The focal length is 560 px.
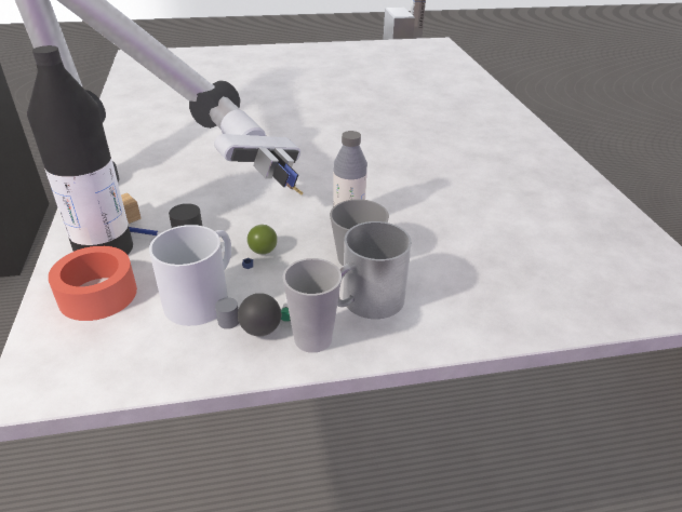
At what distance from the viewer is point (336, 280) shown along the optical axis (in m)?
0.698

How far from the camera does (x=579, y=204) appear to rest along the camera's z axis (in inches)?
40.45

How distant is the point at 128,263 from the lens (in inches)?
31.14

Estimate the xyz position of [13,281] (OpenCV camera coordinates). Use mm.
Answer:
(-1191, 92, 2056)

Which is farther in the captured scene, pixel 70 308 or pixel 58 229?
pixel 58 229

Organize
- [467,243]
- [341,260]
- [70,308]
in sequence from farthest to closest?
[467,243]
[341,260]
[70,308]

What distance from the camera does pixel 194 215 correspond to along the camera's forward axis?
0.886m

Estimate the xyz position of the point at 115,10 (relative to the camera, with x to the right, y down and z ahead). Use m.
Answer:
(-0.356, -0.387, 0.891)

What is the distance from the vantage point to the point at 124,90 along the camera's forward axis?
55.86 inches

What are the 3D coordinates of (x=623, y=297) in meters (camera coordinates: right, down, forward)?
(0.412, 0.061, 0.825)

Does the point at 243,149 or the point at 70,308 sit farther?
the point at 243,149

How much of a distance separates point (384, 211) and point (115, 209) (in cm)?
39.8

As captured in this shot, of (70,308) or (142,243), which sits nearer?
(70,308)

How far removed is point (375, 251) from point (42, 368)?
1.506 ft

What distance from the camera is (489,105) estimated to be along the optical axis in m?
1.386

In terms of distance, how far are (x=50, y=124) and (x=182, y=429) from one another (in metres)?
1.072

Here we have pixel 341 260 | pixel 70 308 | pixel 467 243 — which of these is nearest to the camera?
pixel 70 308

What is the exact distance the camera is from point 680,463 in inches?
59.56

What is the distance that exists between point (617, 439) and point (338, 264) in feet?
3.783

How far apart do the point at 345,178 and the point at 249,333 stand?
0.998ft

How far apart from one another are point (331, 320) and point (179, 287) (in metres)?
0.198

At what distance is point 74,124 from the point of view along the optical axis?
73.0 centimetres

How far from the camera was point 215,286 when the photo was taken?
2.452ft
